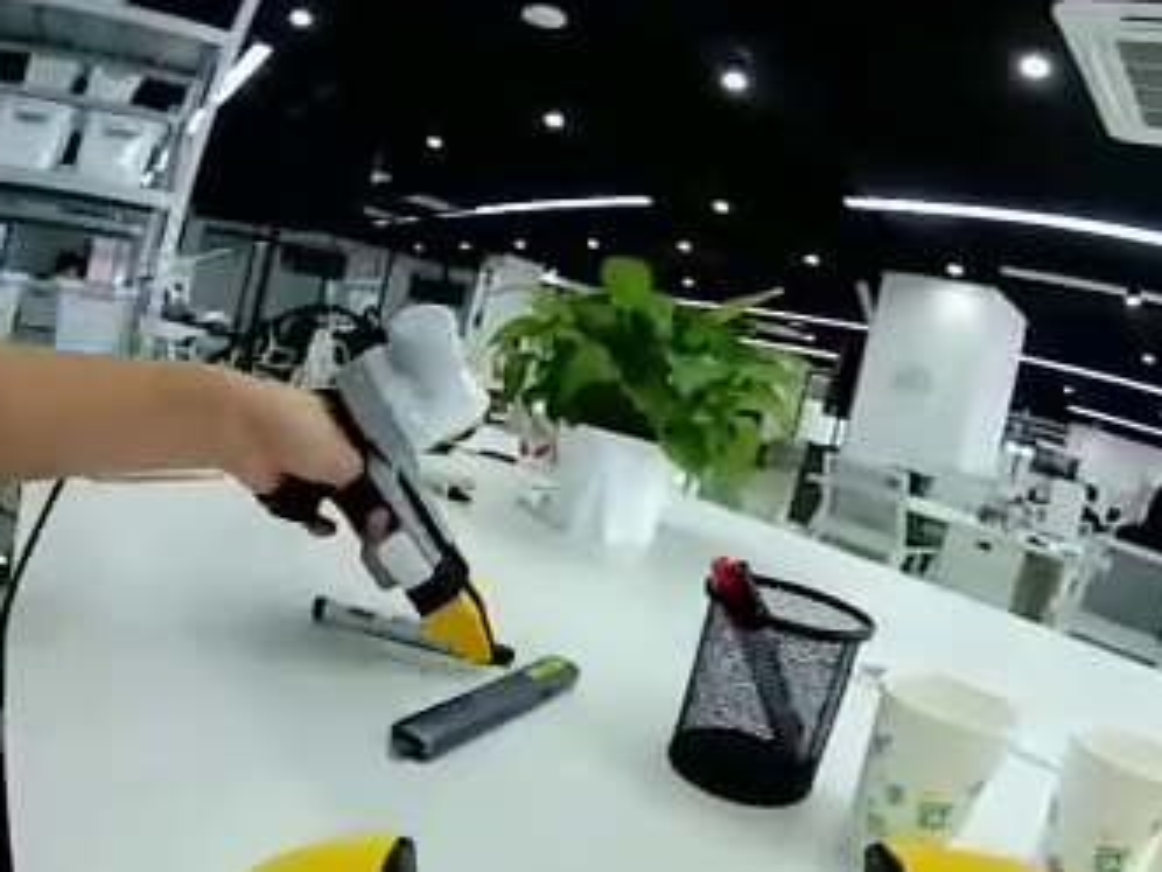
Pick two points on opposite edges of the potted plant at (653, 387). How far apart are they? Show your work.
Actual size ≈ 25.4 cm
Edges: (604, 265), (688, 473)
Size in the image = √((688 - 604)² + (473 - 265)²) = 224 px
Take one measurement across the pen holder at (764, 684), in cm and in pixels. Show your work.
Actual size ≈ 7.2 cm
Edges: (694, 669), (834, 716)
Size in the image = √((834 - 694)² + (716 - 669)²) = 148 px
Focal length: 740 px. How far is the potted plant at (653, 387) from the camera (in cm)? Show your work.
Depth = focal length × actual size / size in the image = 740 × 25.4 / 224 = 83.9 cm
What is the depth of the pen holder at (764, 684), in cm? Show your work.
Depth = focal length × actual size / size in the image = 740 × 7.2 / 148 = 36.0 cm
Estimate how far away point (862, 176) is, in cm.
409.8
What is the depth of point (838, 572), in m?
1.04
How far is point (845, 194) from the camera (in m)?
4.43
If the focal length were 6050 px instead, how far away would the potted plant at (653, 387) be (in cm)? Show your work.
Depth = focal length × actual size / size in the image = 6050 × 25.4 / 224 = 686.0 cm
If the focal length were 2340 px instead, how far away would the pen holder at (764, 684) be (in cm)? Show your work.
Depth = focal length × actual size / size in the image = 2340 × 7.2 / 148 = 113.8 cm
